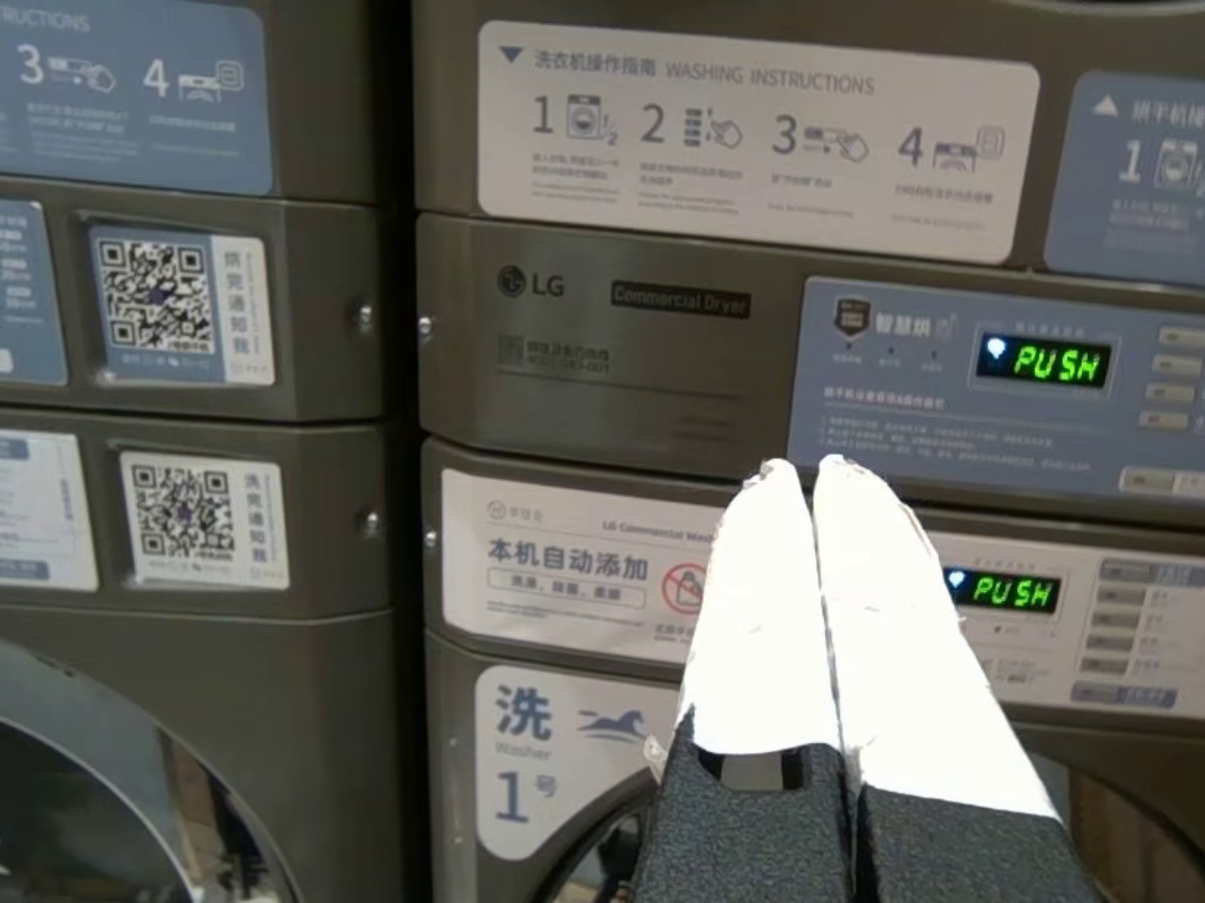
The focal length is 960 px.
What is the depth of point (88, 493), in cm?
59.4
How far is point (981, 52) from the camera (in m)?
0.465
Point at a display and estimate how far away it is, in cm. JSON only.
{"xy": [978, 588], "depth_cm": 56.3}
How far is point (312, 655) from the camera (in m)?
0.643
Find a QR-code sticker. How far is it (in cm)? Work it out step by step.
Position in the image: (203, 500)
Edges: (127, 515), (285, 525)
Span in the image = √((285 - 127)² + (525 - 515)²) = 158 px
Physical span ≈ 9.8 cm
Distance from the camera = focal length × physical span / span in the image = 960 × 9.8 / 158 = 59.5 cm
